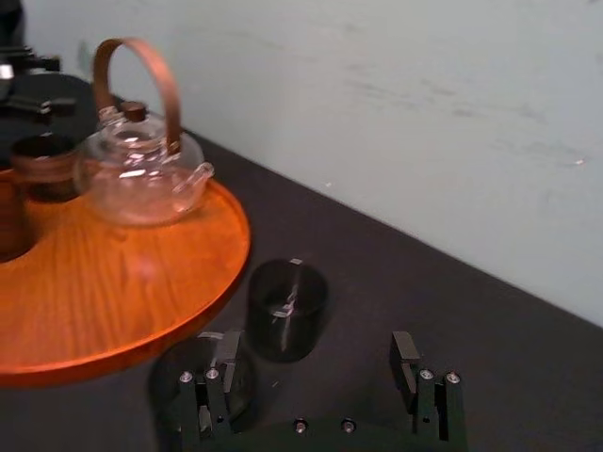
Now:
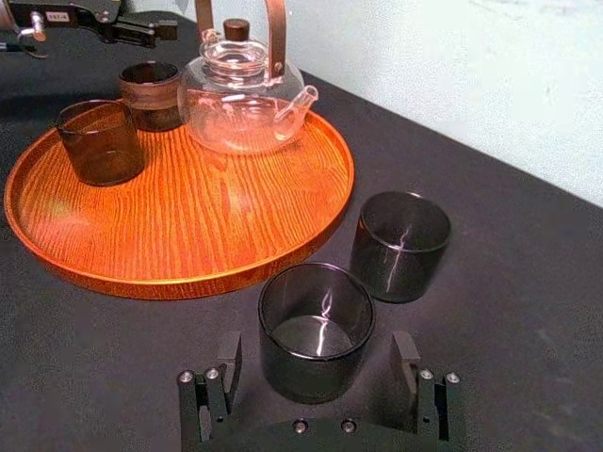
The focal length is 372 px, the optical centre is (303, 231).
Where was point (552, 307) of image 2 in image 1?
[419, 349]
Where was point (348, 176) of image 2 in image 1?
[245, 241]
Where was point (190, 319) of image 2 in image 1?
[82, 402]
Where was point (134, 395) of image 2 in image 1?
out of view
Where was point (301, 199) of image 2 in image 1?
[200, 267]
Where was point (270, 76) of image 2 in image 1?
[168, 154]
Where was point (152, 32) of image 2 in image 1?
[46, 110]
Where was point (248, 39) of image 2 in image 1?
[145, 119]
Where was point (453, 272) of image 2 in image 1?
[338, 326]
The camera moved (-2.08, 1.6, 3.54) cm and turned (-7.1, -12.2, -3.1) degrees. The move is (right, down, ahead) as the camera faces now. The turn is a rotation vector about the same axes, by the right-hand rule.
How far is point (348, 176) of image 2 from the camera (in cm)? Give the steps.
Match in image 1: (245, 241)
Lens distortion: small
Corrected for the turn = (245, 241) rotated by (7.1, 12.2, 3.1) degrees = (325, 194)
Disparity in x = 325 - 348 = -23 px
Pixels from centre = 325 - 303 = 22 px
Depth = (focal length * move right - pixels from centre * move ahead) / disparity = (372 * (-2.08) - 22 * 3.54) / (-23) = (-773.76 - 77.88) / (-23) = -851.64 / (-23) = 37.0 cm
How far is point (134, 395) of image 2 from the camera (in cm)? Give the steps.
Match in image 1: out of view, so can't triangulate
Depth by eye ~ 22.0 cm
